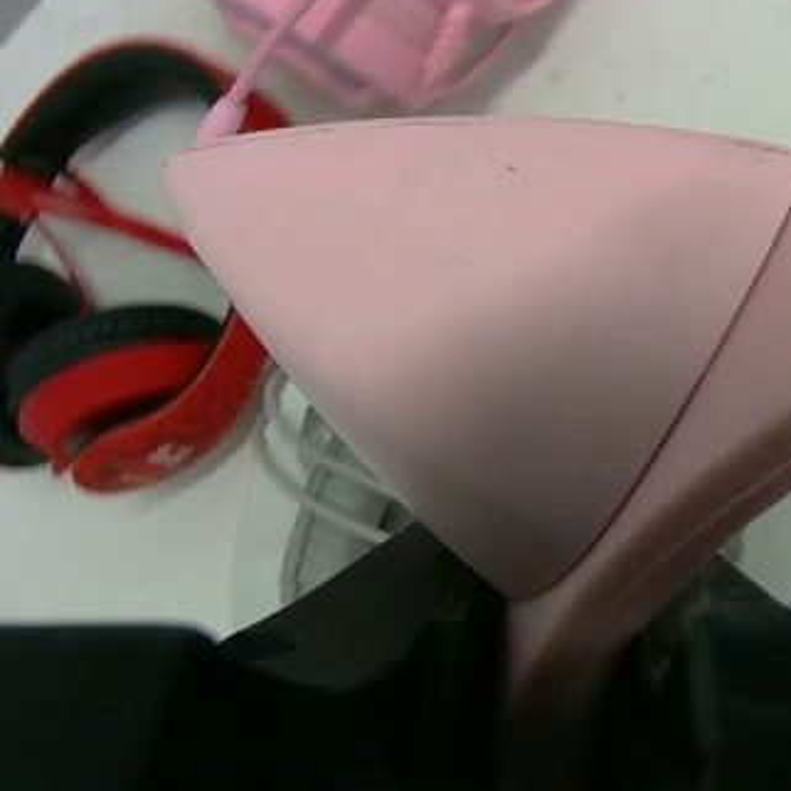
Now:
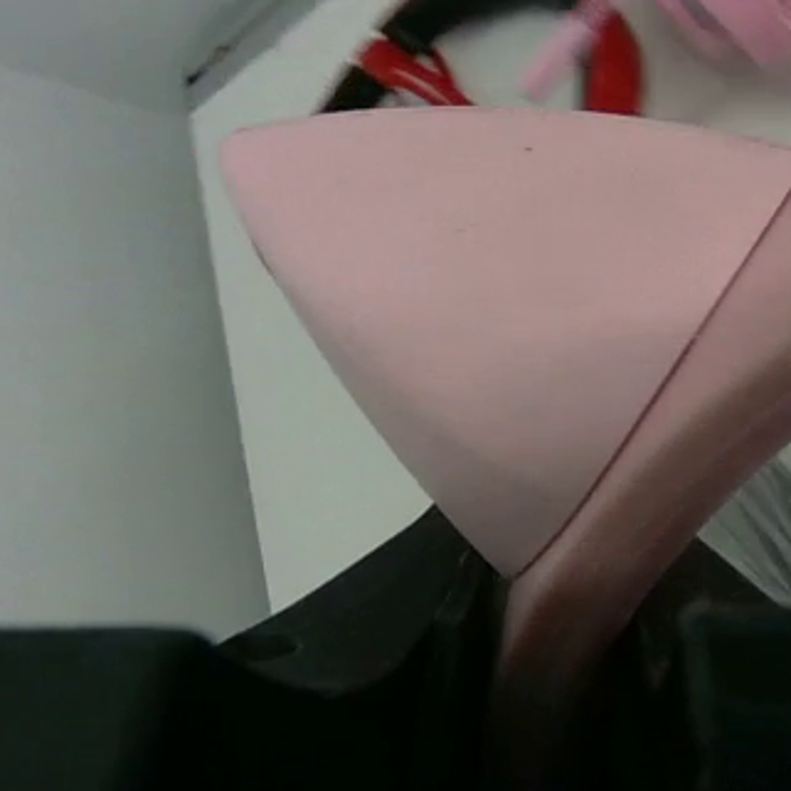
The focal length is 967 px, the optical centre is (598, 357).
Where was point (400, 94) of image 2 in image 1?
[44, 224]
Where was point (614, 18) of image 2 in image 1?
[254, 95]
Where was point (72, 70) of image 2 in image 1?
out of view
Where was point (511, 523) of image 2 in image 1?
moved
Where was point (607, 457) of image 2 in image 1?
moved
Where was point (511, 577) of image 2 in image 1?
on the gripper
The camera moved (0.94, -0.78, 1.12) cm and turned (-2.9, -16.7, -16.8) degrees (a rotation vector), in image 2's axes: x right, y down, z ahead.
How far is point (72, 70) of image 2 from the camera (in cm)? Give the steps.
Same point in image 1: out of view, so can't triangulate
Depth ≈ 66.8 cm
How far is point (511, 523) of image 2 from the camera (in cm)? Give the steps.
Same point in image 1: it moved, so can't triangulate
Depth ≈ 8.8 cm
